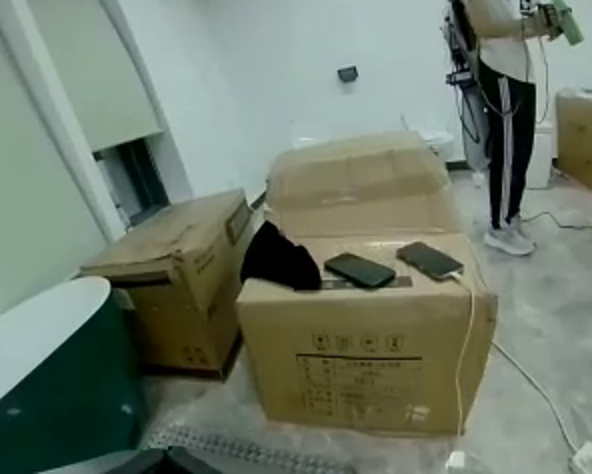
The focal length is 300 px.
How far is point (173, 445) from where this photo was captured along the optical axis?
0.753 meters

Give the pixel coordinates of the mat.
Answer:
(247,449)

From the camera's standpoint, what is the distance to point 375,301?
634 mm

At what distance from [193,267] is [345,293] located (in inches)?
17.96

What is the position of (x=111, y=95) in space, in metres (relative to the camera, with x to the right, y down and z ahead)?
(-1.024, -0.924, 1.571)

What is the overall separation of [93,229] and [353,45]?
2.787 m

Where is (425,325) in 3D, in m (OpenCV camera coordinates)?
(0.266, 0.164, 0.624)

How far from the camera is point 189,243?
36.51 inches

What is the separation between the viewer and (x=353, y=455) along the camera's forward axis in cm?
73.4

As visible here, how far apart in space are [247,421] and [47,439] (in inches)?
24.16

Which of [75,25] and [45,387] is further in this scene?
[75,25]

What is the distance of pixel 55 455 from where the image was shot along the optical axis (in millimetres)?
401

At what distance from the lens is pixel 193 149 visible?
7.216 ft

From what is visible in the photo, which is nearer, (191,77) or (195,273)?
(195,273)

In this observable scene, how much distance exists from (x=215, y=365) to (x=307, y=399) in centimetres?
38.2

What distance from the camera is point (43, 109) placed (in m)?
1.053

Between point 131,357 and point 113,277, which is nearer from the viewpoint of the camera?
point 131,357

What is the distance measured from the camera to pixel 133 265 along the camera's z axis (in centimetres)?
86.2
